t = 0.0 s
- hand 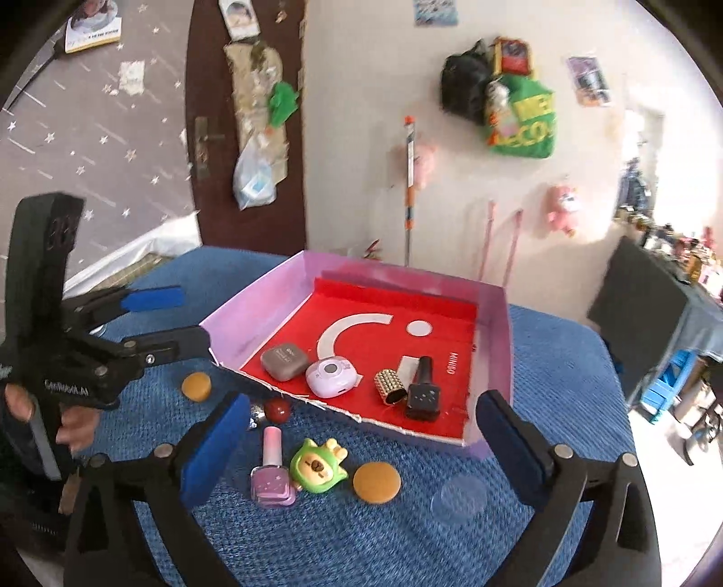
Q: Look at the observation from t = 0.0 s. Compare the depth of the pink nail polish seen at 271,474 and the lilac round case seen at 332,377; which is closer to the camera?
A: the pink nail polish
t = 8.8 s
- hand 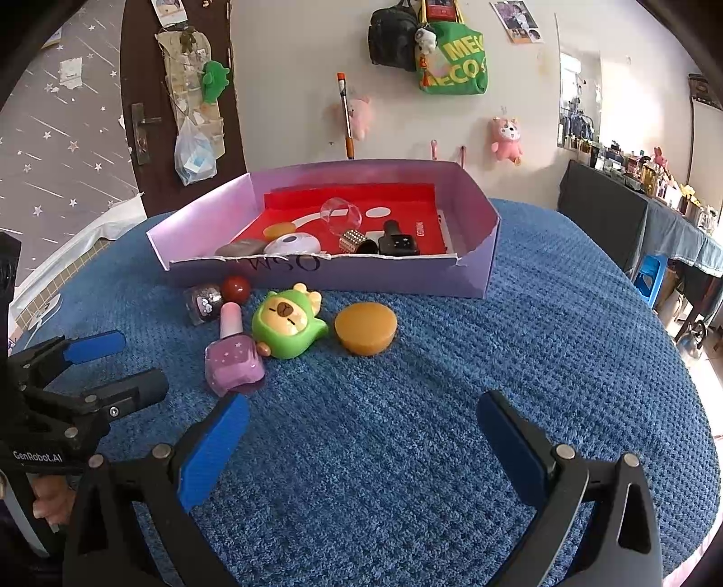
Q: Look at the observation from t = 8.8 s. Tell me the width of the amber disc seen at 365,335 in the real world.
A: 3.7 cm
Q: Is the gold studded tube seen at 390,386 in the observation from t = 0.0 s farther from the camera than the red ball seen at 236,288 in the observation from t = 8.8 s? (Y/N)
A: Y
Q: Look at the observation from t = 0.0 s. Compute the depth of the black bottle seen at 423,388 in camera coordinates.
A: 26.7 cm
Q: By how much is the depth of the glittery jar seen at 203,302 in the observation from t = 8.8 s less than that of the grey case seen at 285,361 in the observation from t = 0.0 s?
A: 10.2 cm
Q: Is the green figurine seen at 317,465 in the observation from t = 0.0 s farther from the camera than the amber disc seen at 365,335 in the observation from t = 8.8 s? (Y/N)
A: Y
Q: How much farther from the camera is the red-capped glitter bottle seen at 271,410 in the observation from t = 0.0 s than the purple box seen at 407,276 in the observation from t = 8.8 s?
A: 4.8 cm
